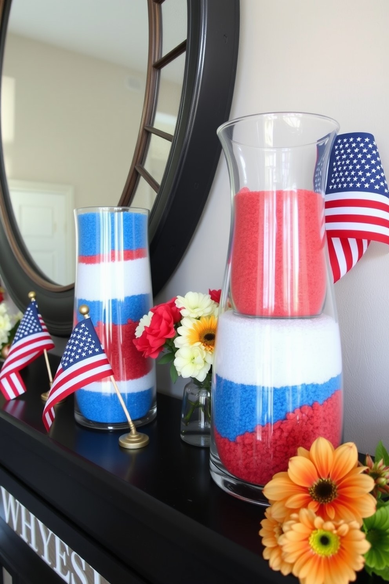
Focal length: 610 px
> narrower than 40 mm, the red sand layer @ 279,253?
no
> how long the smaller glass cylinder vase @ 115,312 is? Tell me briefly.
Looks like 216 mm.
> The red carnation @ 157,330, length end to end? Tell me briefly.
56 mm end to end.
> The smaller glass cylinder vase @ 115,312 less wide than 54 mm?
no
